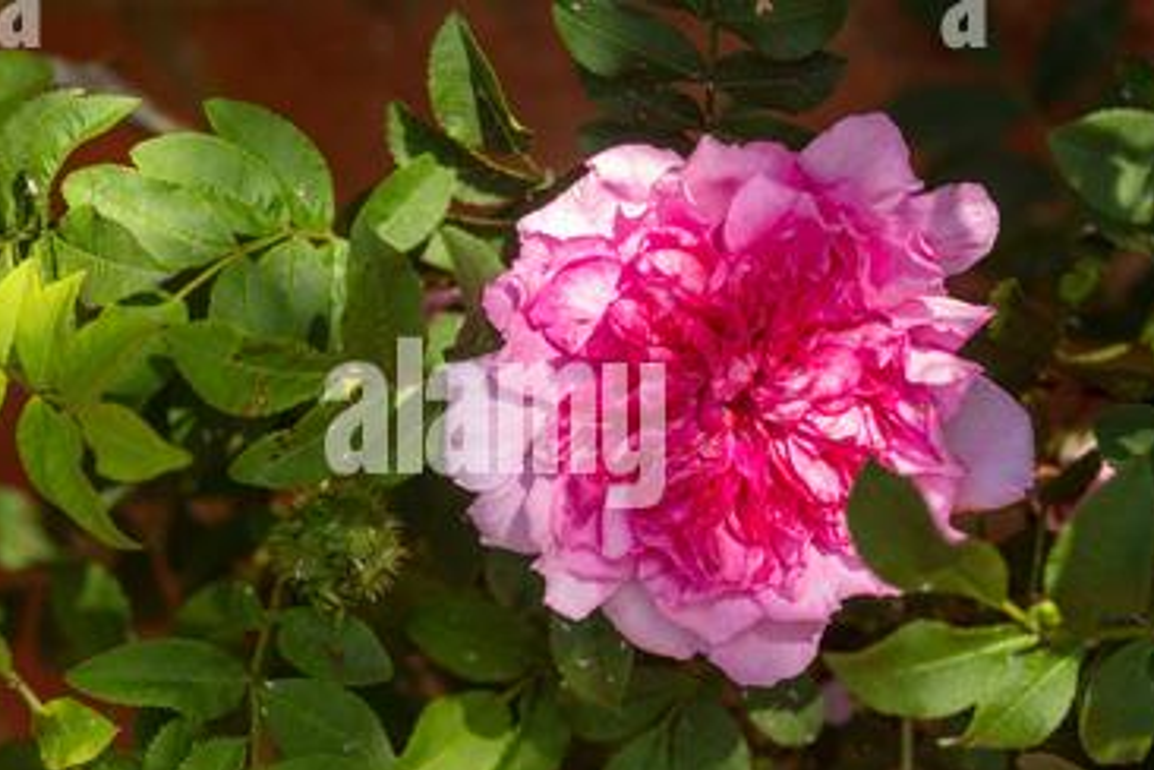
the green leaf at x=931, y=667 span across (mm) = 13
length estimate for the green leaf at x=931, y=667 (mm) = 26
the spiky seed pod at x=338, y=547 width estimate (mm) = 20
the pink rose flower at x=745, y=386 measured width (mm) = 79
